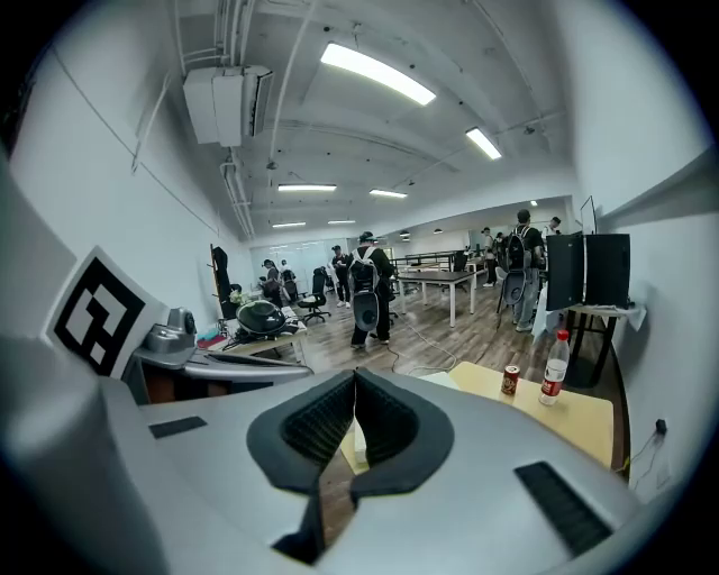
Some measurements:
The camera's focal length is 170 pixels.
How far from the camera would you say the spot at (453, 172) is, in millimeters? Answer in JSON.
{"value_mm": 3918}
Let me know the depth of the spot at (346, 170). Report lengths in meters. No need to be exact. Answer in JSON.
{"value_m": 4.01}
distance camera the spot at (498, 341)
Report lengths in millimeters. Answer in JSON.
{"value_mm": 1690}
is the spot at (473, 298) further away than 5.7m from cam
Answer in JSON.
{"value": false}
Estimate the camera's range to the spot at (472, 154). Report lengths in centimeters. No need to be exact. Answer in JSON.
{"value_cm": 294}
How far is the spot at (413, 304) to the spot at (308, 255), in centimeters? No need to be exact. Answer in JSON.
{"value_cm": 378}
